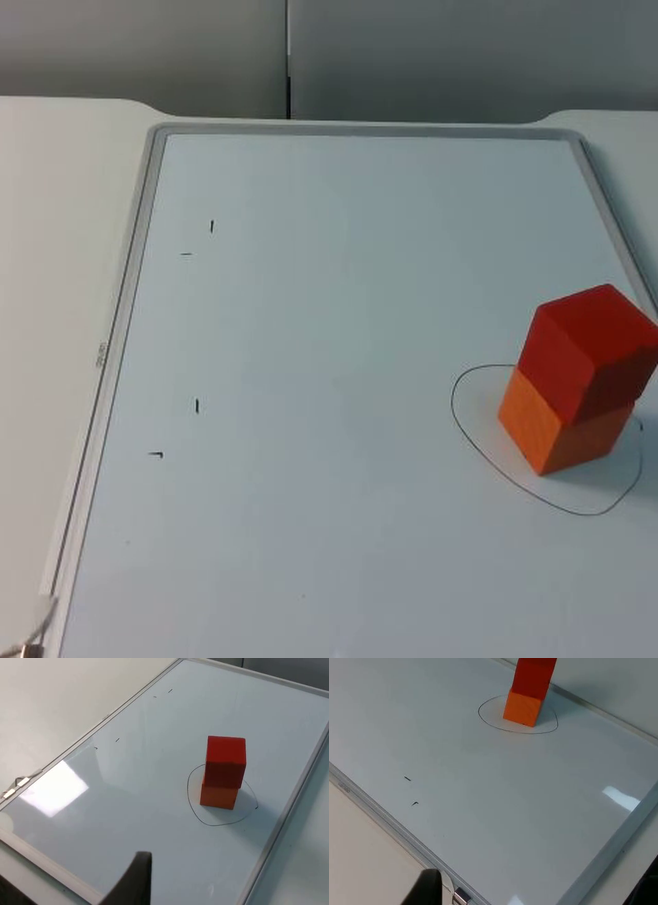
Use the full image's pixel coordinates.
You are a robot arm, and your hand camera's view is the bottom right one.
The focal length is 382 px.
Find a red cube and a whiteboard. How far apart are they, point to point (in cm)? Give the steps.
Red cube: pixel (536, 671), depth ≈ 52.3 cm
Whiteboard: pixel (445, 754), depth ≈ 53.8 cm
Difference across the image ≈ 16.6 cm
Depth difference = 53.8 − 52.3 = 1.5 cm
Straight-line distance = √(difference across the image² + depth difference²) = √(16.6² + 1.5²) = 16.7 cm
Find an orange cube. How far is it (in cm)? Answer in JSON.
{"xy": [523, 707], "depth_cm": 56.5}
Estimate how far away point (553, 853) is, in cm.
44.3
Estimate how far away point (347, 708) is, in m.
0.591
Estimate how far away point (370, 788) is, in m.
0.491
